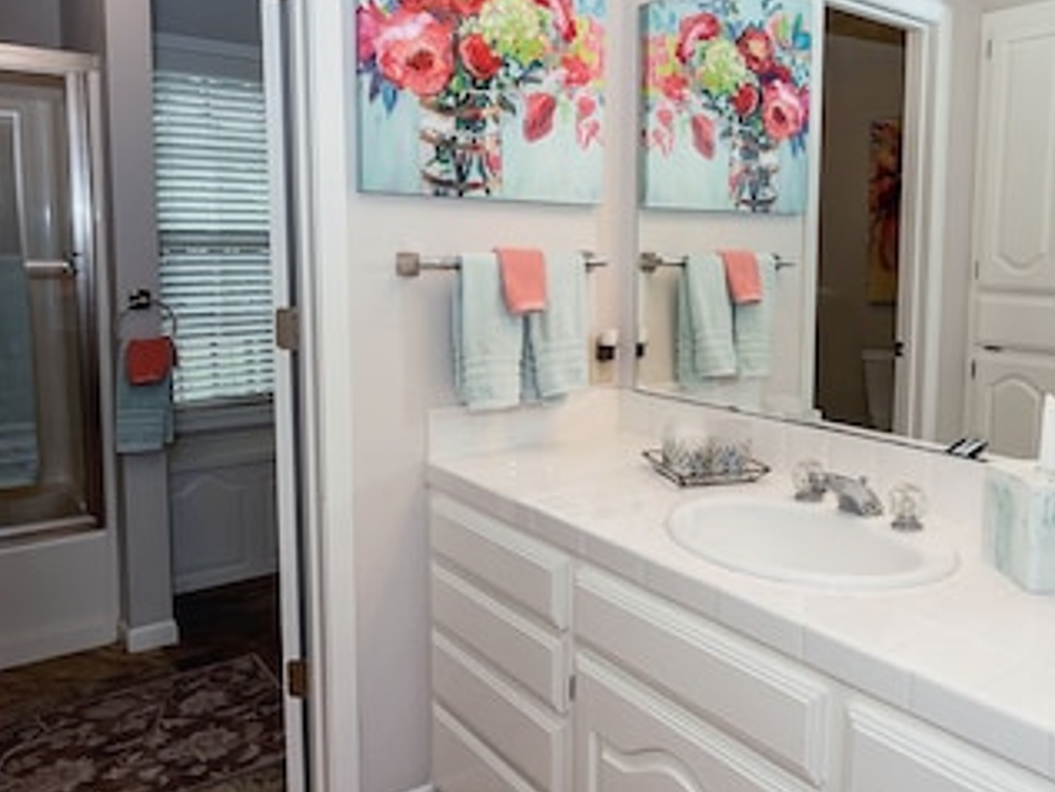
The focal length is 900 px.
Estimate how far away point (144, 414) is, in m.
2.898
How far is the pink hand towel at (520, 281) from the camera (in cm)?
202.9
